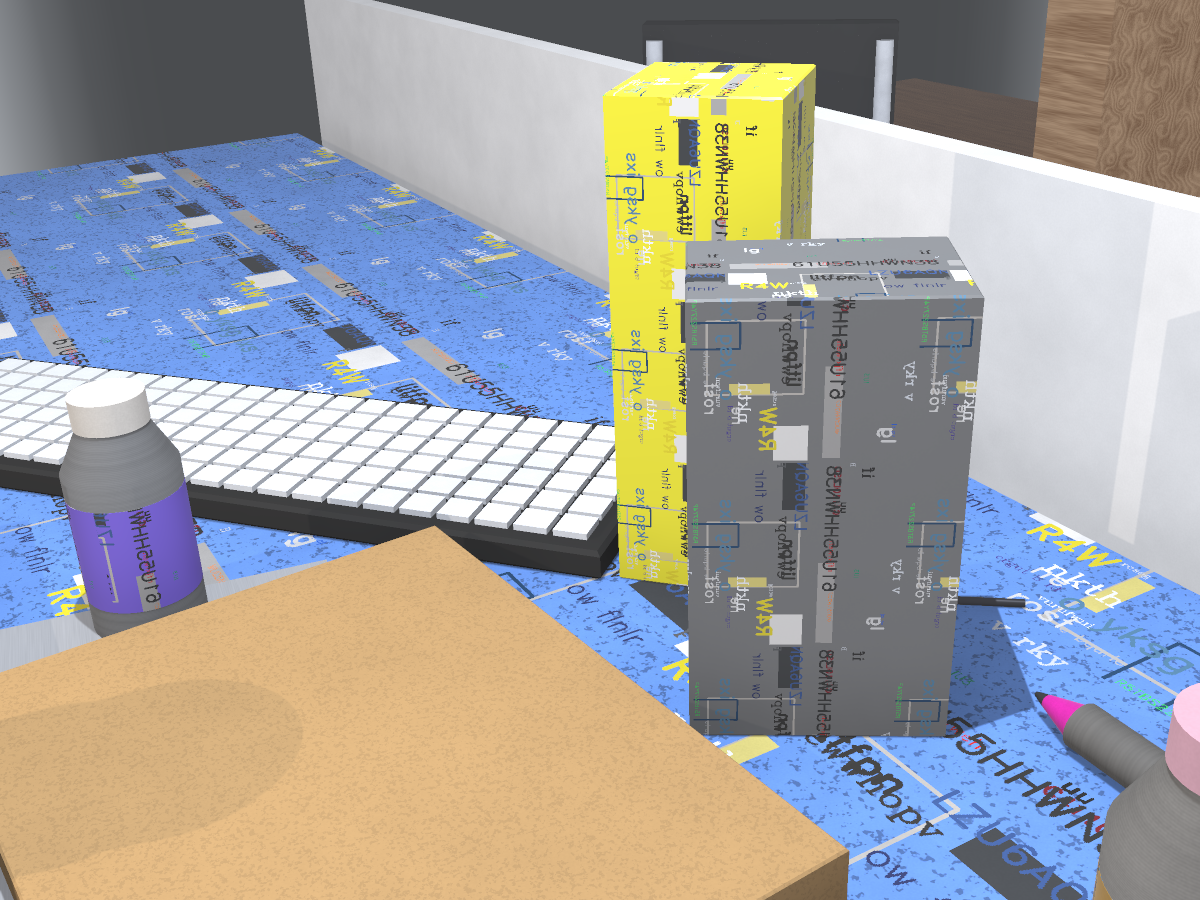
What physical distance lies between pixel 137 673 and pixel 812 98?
13.46 inches

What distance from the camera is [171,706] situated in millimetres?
475

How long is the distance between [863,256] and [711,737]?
17.8cm

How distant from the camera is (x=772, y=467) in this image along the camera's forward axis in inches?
17.21

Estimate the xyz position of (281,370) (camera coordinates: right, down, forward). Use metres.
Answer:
(-0.196, -0.049, 0.827)

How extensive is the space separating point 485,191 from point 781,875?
0.849 m

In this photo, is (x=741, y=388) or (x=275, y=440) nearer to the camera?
(x=741, y=388)

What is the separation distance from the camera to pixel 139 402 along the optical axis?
0.526m

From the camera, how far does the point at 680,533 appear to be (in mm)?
568

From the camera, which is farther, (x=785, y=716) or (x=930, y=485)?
(x=785, y=716)

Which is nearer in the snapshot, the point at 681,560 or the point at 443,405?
the point at 681,560

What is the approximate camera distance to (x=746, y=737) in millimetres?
483

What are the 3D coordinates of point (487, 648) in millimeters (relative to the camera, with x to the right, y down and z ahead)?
(-42, 74, 501)

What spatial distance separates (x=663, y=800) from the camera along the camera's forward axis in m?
0.420

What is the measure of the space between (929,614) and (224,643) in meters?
0.261

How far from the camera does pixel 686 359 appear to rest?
0.423 meters

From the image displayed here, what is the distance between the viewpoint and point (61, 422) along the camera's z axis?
28.47 inches
